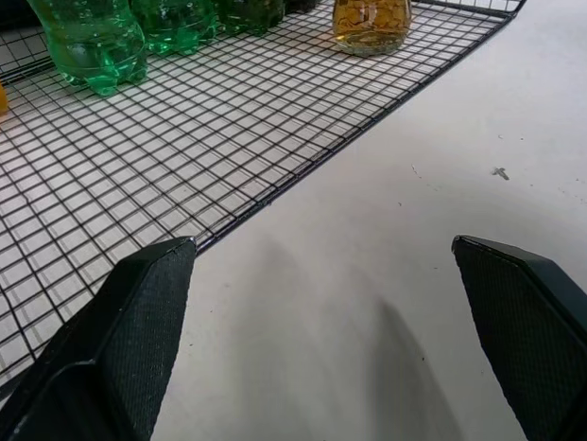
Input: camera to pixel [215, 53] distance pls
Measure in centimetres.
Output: Looking through the camera, pixel [215, 53] is about 29.6 cm away.
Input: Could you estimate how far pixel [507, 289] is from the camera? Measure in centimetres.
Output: From the viewpoint of this photo, pixel [507, 289] is 7.7 cm away.
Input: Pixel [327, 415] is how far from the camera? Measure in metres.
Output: Pixel [327, 415] sits 0.105 m from the camera.
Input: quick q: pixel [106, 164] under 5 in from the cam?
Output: No.
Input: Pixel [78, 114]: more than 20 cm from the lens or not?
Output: Yes.
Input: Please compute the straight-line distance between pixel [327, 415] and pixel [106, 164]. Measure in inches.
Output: Measured in 3D, the distance from pixel [327, 415] to pixel [106, 164] is 6.6 in.
